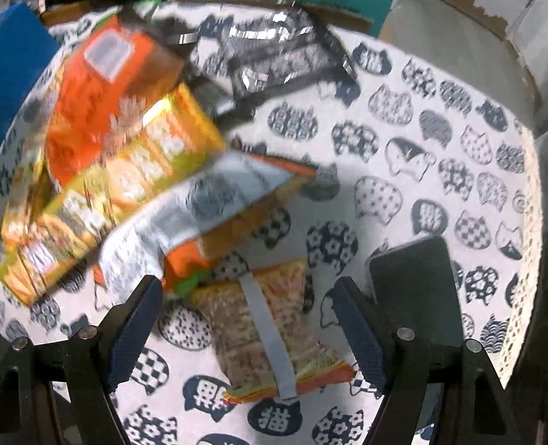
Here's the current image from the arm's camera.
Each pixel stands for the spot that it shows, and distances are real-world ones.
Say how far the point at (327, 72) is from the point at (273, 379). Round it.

22 cm

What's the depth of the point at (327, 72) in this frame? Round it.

18 cm

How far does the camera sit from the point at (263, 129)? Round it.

20 cm

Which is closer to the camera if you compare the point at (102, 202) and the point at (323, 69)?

The point at (102, 202)

